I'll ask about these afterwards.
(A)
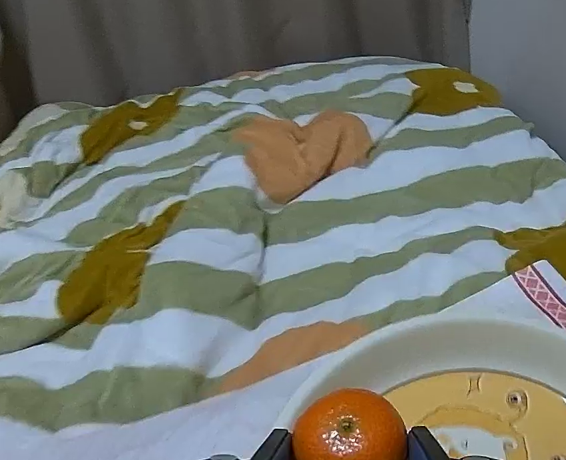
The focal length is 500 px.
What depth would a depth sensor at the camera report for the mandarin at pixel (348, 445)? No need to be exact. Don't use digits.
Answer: One hundred thirty millimetres.
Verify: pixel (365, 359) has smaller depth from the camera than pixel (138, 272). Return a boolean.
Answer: True
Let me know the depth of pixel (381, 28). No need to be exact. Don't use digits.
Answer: One thousand two hundred eighty-eight millimetres.
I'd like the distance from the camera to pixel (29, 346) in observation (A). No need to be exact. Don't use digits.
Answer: Five hundred eighty-nine millimetres.
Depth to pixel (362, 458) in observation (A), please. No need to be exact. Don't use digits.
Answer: One hundred twenty-eight millimetres.
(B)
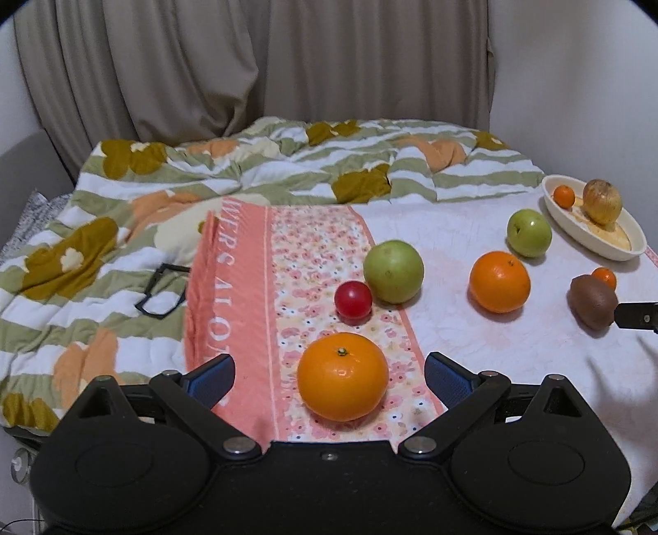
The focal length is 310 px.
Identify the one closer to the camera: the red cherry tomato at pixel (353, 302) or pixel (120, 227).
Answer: The red cherry tomato at pixel (353, 302).
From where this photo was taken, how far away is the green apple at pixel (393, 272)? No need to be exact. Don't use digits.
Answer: Two hundred forty-three millimetres.
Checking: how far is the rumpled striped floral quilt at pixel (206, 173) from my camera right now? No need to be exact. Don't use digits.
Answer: Eight hundred thirty-three millimetres.
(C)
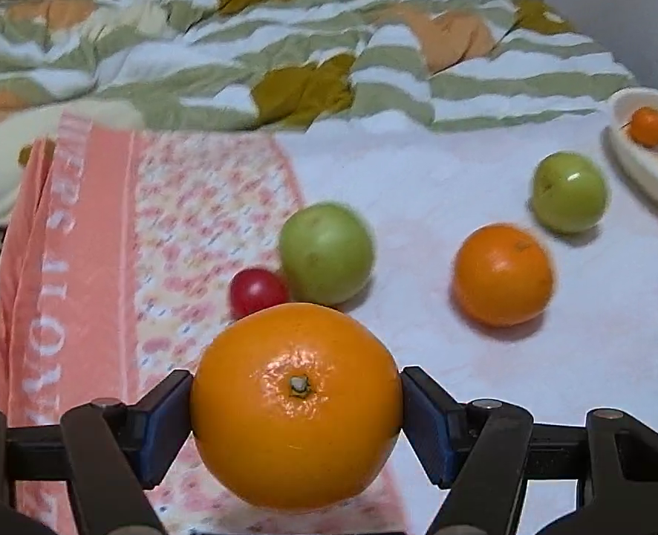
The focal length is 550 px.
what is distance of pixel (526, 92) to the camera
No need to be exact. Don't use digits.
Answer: Eight hundred ninety-three millimetres.
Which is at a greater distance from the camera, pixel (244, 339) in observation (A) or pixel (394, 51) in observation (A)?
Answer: Pixel (394, 51) in observation (A).
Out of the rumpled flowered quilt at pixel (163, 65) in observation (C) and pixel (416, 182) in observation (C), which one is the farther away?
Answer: The rumpled flowered quilt at pixel (163, 65) in observation (C).
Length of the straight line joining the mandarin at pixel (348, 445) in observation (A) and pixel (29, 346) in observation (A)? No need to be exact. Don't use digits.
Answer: Five hundred eighty-seven millimetres.
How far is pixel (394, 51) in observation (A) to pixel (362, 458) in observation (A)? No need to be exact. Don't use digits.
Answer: One thousand three hundred fifty-seven millimetres.
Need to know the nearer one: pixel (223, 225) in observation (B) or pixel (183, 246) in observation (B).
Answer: Pixel (223, 225) in observation (B).
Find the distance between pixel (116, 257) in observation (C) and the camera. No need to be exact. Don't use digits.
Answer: Three hundred seventeen millimetres.
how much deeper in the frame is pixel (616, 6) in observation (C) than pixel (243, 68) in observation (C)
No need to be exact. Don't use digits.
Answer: Two hundred ninety-one millimetres.
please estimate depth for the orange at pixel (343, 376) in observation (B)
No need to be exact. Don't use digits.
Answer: One hundred seventy-four millimetres.
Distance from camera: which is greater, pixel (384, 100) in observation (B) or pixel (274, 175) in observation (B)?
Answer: Pixel (384, 100) in observation (B).
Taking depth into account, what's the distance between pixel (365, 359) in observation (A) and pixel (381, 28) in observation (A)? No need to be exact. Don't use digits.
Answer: One thousand two hundred forty-four millimetres.
